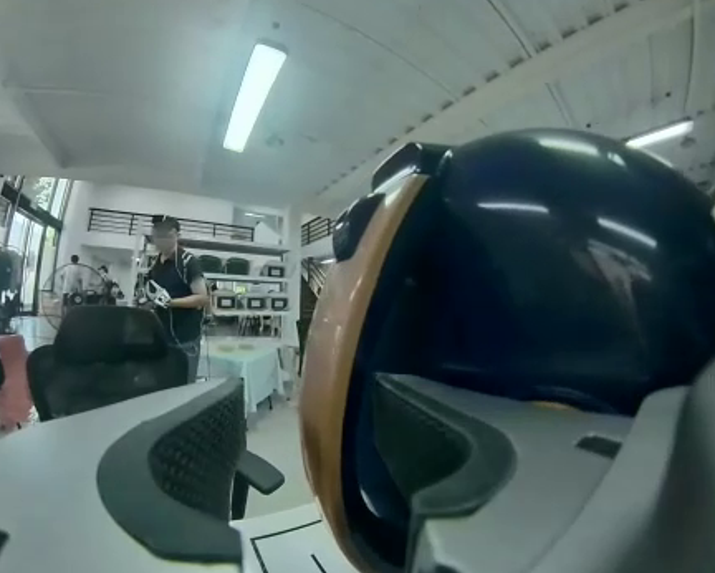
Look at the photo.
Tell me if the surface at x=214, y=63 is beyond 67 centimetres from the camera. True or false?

true

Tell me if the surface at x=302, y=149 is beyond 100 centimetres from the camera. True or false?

true

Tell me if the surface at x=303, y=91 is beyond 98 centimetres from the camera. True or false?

true

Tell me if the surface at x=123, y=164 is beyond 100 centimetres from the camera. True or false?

true

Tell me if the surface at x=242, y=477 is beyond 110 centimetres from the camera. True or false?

false

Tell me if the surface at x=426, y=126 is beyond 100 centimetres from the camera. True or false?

true

